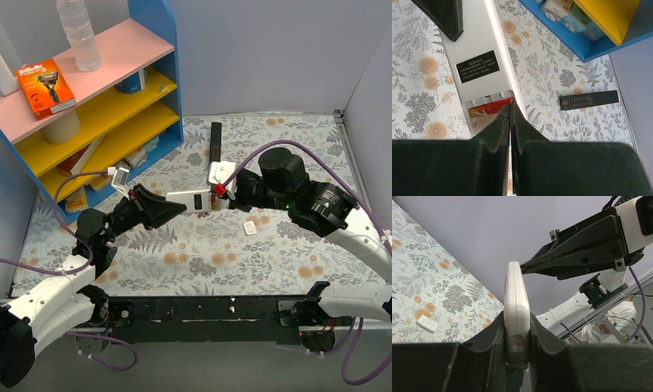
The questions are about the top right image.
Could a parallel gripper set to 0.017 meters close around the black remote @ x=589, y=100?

no

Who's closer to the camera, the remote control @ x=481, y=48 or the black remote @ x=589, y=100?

The nearer one is the remote control.

